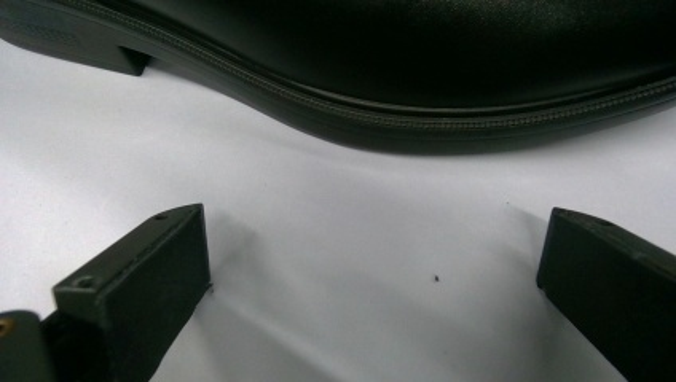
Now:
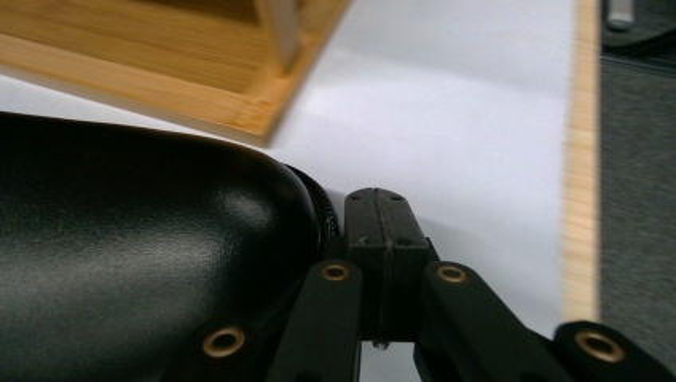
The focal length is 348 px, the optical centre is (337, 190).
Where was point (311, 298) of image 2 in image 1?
on the gripper
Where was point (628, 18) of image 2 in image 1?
out of view
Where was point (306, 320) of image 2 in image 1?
on the gripper
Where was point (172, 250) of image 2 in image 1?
out of view
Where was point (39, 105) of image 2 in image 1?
out of view
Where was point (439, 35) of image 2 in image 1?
out of view
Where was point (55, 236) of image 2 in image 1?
out of view
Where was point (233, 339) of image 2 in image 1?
on the gripper
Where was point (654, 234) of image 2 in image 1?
out of view
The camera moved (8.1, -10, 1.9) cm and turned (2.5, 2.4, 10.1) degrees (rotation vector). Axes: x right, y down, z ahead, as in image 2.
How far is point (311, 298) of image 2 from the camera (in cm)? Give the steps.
Match in image 1: it moves with the camera, so can't triangulate
Depth by eye ≈ 6.3 cm
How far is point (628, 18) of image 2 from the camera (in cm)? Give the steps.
Match in image 1: out of view, so can't triangulate
Depth by eye ≈ 116.9 cm
